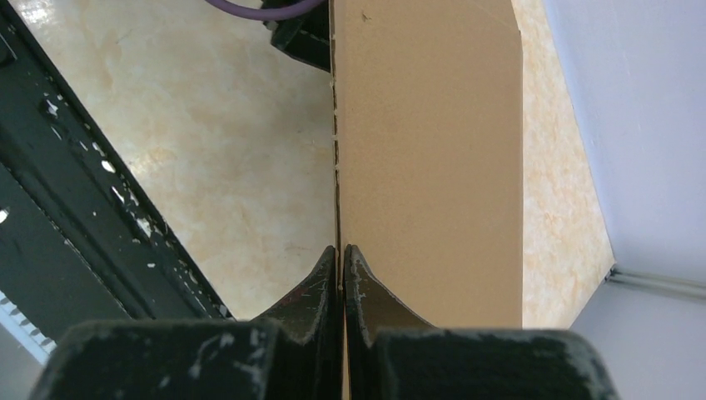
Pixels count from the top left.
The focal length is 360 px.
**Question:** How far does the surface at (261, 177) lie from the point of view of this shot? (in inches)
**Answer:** The depth is 15.1 inches.

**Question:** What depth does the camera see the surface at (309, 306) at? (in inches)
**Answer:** Estimated at 3.3 inches.

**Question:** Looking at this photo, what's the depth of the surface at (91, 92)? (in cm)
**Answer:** Somewhere near 30.5 centimeters.

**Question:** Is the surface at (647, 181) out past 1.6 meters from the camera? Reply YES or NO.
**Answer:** NO.

